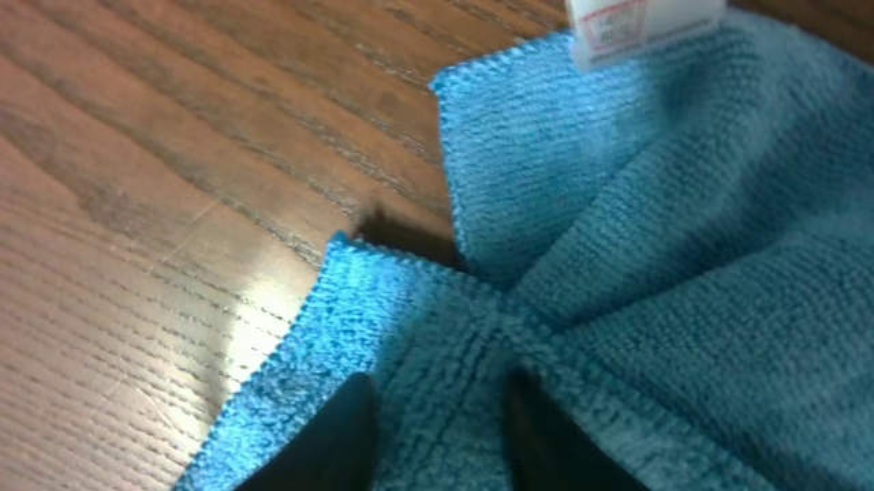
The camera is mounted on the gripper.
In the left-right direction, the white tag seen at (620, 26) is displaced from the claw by 3.9 cm right.
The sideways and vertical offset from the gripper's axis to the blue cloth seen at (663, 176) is 4.8 cm right and 4.6 cm up.
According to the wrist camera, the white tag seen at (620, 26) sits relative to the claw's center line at 7.4 cm up.
